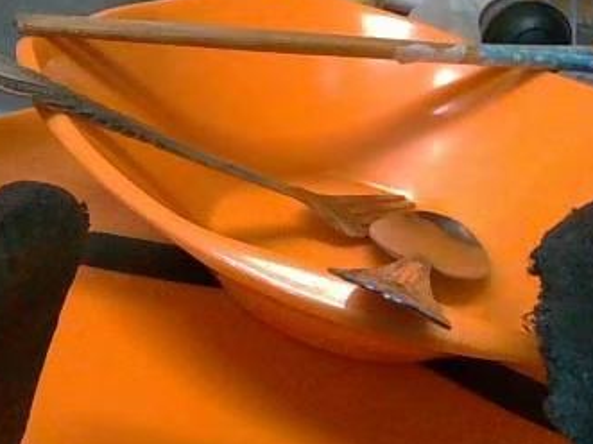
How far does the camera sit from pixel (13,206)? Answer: About 8.6 centimeters from the camera.
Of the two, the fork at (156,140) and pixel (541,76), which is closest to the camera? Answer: Closer: the fork at (156,140)
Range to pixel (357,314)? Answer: About 13.2 centimeters.
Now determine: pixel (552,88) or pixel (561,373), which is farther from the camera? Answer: Pixel (552,88) sits farther back.
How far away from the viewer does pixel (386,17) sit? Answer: It's roughly 28.3 centimeters from the lens.
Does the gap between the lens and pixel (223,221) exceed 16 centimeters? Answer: yep
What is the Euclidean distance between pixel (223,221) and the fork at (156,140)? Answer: They're about 5.4 centimeters apart.
